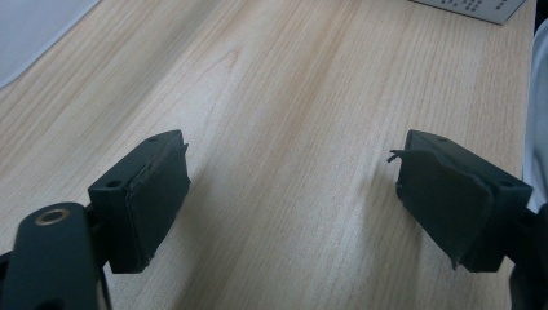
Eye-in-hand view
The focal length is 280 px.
Hey, which is nearer the camera, the point at column 63, row 52 or the point at column 478, row 186?
the point at column 478, row 186
Please identify which of the point at column 197, row 136 and the point at column 137, row 160 is nearest the camera.
the point at column 137, row 160
Under 9.2 cm from the camera, the point at column 456, row 196? (yes/no)
yes
Can you estimate how far the point at column 7, row 94 is from the point at column 456, row 196 in cm?
16.8 cm
